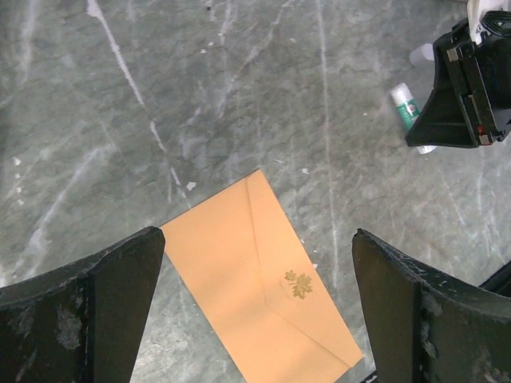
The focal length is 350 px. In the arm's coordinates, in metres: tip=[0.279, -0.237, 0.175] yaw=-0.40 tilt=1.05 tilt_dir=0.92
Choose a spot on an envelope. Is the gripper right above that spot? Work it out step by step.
Envelope: pixel (235, 250)
Spot straight below the gripper: (190, 232)
Offset right in the image ≈ 0.040 m
Offset up in the image ≈ -0.016 m
Image right, in the arm's axes = (cos(yaw), sin(yaw)) = (cos(-0.40), sin(-0.40)) = (0.921, -0.389)
Image up, in the arm's axes = (-sin(yaw), cos(yaw)) = (0.389, 0.921)
Move = offset right * image right + offset up * image up = 0.040 * (0.921, -0.389) + (-0.016) * (0.389, 0.921) = (0.031, -0.030) m
New position = tip + move = (0.279, -0.237) + (0.031, -0.030) = (0.310, -0.267) m
Distance to move = sqrt(0.031^2 + (-0.030)^2) = 0.043 m
Lined up (within 0.02 m)? 0.043 >= 0.02, so no
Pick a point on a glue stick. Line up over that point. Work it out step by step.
Glue stick: pixel (402, 96)
Spot straight below the gripper: (190, 232)
Offset right in the image ≈ 0.221 m
Offset up in the image ≈ 0.152 m
Image right, in the arm's axes = (cos(yaw), sin(yaw)) = (cos(-0.40), sin(-0.40)) = (0.921, -0.389)
Image up, in the arm's axes = (-sin(yaw), cos(yaw)) = (0.389, 0.921)
Move = offset right * image right + offset up * image up = 0.221 * (0.921, -0.389) + 0.152 * (0.389, 0.921) = (0.263, 0.054) m
New position = tip + move = (0.279, -0.237) + (0.263, 0.054) = (0.542, -0.183) m
Distance to move = sqrt(0.263^2 + 0.054^2) = 0.268 m
Lined up before the move (within 0.02 m)? 0.268 >= 0.02, so no
